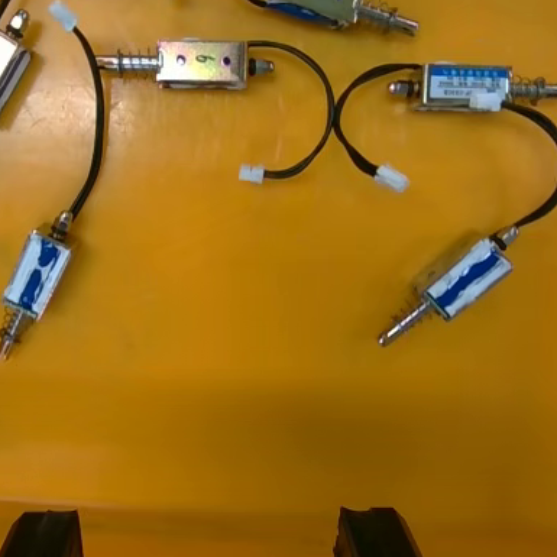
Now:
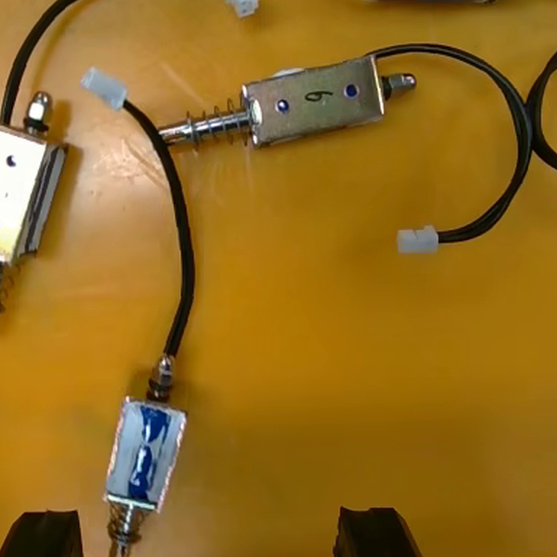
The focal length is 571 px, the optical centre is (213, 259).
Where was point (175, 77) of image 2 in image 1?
[119, 25]
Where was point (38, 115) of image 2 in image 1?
[17, 25]
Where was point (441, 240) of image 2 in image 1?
[265, 176]
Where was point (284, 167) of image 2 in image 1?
[179, 105]
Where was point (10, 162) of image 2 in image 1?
out of view
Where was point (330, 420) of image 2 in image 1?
[173, 290]
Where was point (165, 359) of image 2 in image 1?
[66, 213]
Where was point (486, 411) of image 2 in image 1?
[280, 309]
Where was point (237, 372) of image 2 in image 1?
[116, 241]
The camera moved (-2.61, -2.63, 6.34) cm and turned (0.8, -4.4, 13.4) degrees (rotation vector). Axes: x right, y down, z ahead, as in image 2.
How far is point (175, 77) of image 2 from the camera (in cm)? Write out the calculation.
Same point in image 1: (119, 25)
Lens distortion: small
With the camera's turn undone = (119, 25) rotated by (-0.8, 4.4, -13.4) degrees = (114, 60)
Disparity in x = 114 - 175 = -61 px
Pixels from centre = 114 - 213 = -99 px
Depth = (focal length × move right - pixels from centre × move ahead) / disparity = (571 × (-2.61) - (-99) × 6.34) / (-61) = (-1490.31 - (-627.66)) / (-61) = -862.65 / (-61) = 14.1 cm
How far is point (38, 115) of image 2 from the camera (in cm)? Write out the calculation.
Same point in image 1: (17, 25)
Lens distortion: small
With the camera's turn undone = (17, 25) rotated by (-0.8, 4.4, -13.4) degrees = (19, 85)
Disparity in y = 85 - 115 = -30 px
Pixels from centre = 85 - 259 = -174 px
Depth = (focal length × move down - pixels from centre × move ahead) / disparity = (571 × (-2.63) - (-174) × 6.34) / (-30) = (-1501.73 - (-1103.16)) / (-30) = -398.57 / (-30) = 13.3 cm
